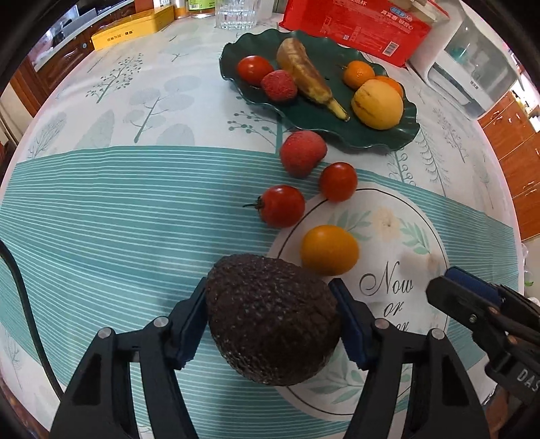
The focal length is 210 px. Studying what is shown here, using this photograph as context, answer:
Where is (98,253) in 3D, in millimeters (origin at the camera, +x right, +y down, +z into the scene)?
(-127, 18, 115)

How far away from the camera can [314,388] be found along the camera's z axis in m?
0.111

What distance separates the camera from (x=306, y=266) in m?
0.122

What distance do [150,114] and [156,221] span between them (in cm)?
11.4

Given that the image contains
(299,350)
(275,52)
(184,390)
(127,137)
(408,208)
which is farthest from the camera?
(275,52)

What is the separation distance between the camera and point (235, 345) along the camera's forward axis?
7.4 cm

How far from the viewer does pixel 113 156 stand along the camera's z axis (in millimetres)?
137

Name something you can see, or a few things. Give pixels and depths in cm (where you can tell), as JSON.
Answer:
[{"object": "browned banana", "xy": [309, 76], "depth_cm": 14.7}, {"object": "yellow-orange fruit", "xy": [329, 249], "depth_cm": 11.4}, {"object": "yellow tin", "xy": [128, 28]}, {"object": "drinking glass", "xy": [236, 13]}, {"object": "red package", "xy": [357, 24]}, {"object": "green leaf-shaped plate", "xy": [381, 134], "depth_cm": 17.1}]

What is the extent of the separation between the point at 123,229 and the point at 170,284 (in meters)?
0.055

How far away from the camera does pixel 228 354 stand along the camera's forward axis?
7.8 centimetres

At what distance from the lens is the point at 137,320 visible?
4.27 inches

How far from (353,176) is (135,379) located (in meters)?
0.212

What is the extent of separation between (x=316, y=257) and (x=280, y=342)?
0.057m

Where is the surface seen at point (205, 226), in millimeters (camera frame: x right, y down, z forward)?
(-42, -2, 134)

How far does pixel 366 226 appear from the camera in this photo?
5.95 inches

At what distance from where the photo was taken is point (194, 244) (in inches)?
5.07

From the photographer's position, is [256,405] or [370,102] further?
[370,102]

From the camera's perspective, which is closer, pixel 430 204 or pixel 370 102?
pixel 370 102
